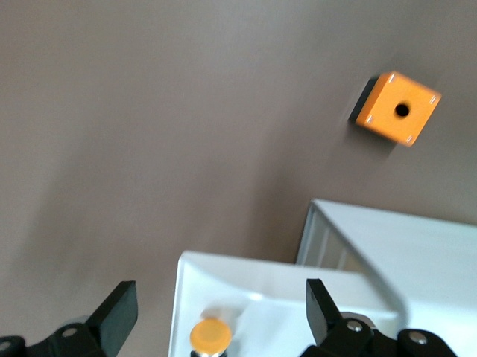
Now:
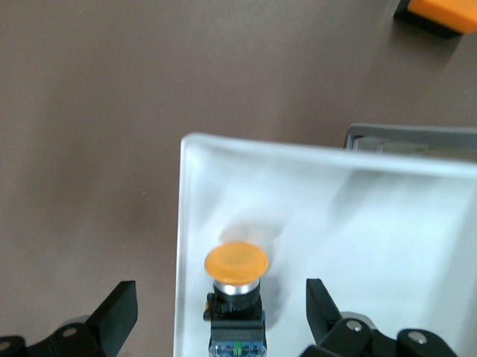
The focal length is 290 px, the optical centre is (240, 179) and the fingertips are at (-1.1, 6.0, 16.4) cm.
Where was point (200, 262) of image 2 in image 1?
[187, 332]
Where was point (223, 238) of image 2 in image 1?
[203, 315]
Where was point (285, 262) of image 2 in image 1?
[245, 330]
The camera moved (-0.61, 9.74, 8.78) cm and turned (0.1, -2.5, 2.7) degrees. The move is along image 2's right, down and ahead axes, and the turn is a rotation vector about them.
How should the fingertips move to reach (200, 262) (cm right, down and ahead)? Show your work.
Same point in image 1: (187, 332)
Lens distortion: small
With the camera's turn undone = (187, 332) rotated by (-0.1, 2.5, -2.7) degrees = (207, 334)
Parallax in y = 334 - 262 = 72 px
Pixels from centre = 334 - 179 = 155 px
Depth = (focal length * move down - pixels from centre * move ahead) / parallax = (290 * 9.74 - 155 * 8.78) / 72 = (2824.6 - 1360.9) / 72 = 1463.7 / 72 = 20.3 cm
Right of the camera = (x - centre x) * depth / focal length = (200 - 240) * 20.3 / 290 = -2.8 cm
Down from the camera = (y - centre y) * depth / focal length = (262 - 179) * 20.3 / 290 = 5.8 cm
Offset = (right, down, depth) - fingertips = (-2.8, 5.8, 20.3) - (-1.1, 6.0, 16.4) = (-1.7, -0.2, 3.9) cm
Is that point where the fingertips would close? no
